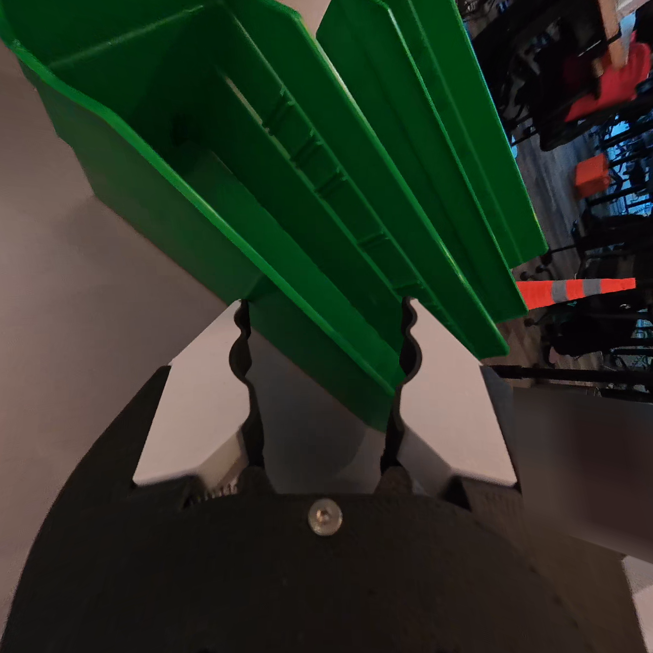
Prompt: Range to the white table at (53,318)?
Response: About 14.2 centimetres.

Prompt: Which is the more distant of the single long green bin at (159,88) and the spot at (652,238)?
Response: The spot at (652,238) is the farther one.

Prompt: Depth reading at the spot at (370,140)?
Response: Somewhere near 13.7 centimetres.

Prompt: In this picture, how far from the camera is the spot at (352,137)?
Response: Around 14.0 centimetres.

Prompt: Could you estimate how far the spot at (156,87) is from the camera?
Response: The depth is 13.6 centimetres.

